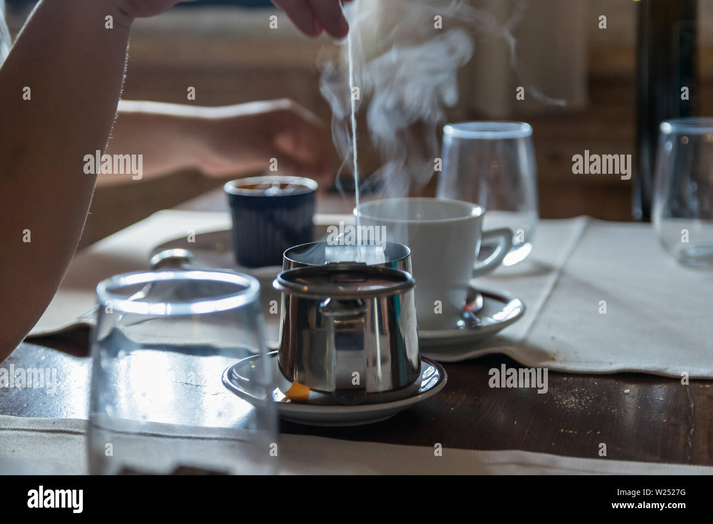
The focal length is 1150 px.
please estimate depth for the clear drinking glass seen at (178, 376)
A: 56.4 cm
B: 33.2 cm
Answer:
A: 56.4 cm
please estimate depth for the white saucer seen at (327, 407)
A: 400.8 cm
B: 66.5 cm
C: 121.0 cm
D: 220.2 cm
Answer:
B: 66.5 cm
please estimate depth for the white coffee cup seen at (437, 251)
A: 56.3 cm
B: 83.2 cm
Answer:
B: 83.2 cm
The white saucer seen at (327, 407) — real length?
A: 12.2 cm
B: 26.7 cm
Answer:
A: 12.2 cm
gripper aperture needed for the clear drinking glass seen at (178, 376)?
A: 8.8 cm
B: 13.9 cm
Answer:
A: 8.8 cm
